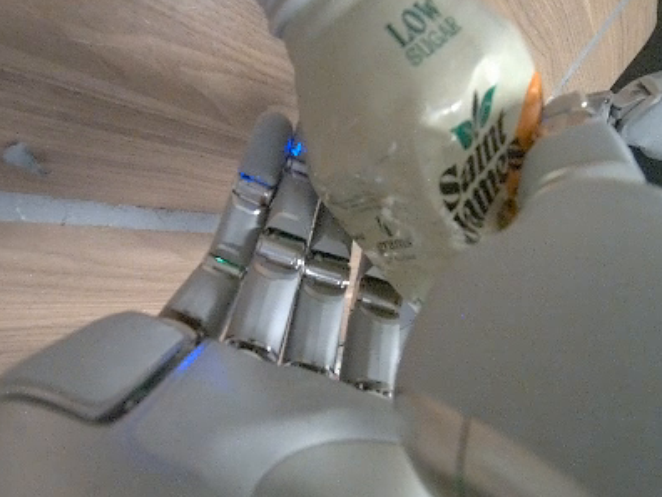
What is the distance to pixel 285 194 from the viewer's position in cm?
11.5

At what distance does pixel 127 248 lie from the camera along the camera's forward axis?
26.3 cm

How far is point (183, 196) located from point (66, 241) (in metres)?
0.08

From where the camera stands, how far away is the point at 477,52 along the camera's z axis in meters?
0.09

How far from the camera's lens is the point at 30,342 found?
0.25m

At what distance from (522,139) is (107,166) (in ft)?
0.74

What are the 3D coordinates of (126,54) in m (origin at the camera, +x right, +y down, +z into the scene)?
(-0.111, -0.096, 0.201)

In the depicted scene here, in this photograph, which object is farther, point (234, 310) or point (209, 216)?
point (209, 216)

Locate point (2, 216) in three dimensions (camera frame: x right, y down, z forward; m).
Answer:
(-0.185, -0.016, 0.202)

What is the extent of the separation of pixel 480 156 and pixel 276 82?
213 millimetres

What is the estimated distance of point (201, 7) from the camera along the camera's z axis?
214 millimetres

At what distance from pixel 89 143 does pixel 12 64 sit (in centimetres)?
4.6

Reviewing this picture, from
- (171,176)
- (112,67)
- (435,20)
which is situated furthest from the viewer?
(171,176)

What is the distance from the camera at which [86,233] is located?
237mm

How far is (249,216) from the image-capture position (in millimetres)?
111

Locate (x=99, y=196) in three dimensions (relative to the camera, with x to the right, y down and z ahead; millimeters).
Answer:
(-147, -30, 230)

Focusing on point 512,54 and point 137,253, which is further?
point 137,253

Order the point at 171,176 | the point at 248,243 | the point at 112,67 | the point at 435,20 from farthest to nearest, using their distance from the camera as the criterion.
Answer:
the point at 171,176
the point at 112,67
the point at 248,243
the point at 435,20

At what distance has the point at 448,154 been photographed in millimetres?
89

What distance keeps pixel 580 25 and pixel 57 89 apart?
1.975ft

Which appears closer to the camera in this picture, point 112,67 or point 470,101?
point 470,101

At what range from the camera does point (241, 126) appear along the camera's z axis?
0.27 m
